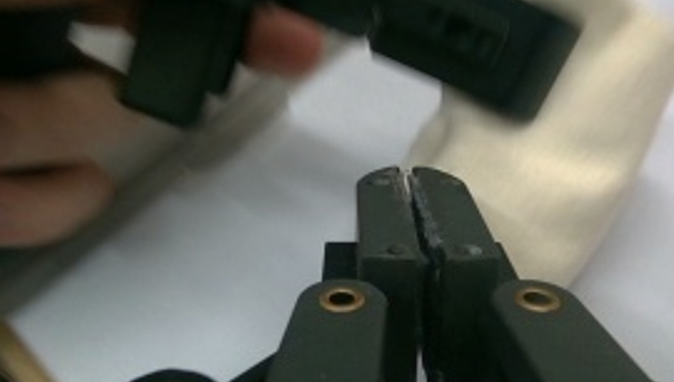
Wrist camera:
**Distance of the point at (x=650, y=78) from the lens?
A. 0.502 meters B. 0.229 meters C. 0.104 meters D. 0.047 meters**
C

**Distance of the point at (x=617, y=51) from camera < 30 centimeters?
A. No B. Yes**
B

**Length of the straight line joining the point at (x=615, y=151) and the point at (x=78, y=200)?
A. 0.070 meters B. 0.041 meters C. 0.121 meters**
C

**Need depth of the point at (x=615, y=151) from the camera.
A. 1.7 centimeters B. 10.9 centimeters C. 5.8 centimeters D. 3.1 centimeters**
B

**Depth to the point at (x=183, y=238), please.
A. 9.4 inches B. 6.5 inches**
B

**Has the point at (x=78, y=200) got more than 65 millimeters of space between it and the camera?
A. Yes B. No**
A

